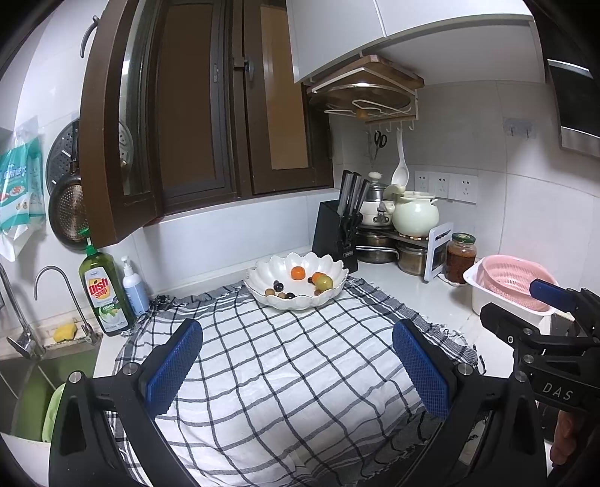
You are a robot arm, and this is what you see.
Give me the range from the camera to the surface at x=183, y=158. Answer in inches. Tell me briefly. 27 inches or so.
If I'm looking through this camera, how far away is the surface at x=425, y=389 (inches)? Tell me briefly. Somewhere near 3 inches.
I'd like the distance from the camera to the surface at x=236, y=172. Answer in inches. Tell me briefly. 29 inches from the camera.
How far does the surface at x=236, y=172 sit from the surface at x=183, y=158 (inches)? Tell me briefly. Just about 8 inches.
closer to camera: the surface at x=359, y=123 or the surface at x=159, y=252? Answer in a sentence. The surface at x=159, y=252 is closer to the camera.
distance the surface at x=447, y=366 and the surface at x=159, y=252
Answer in inches. Answer in a sentence. That's roughly 28 inches.
Estimate the camera's range to the surface at x=153, y=95. Answer in inches. Tell me briefly. About 20 inches from the camera.
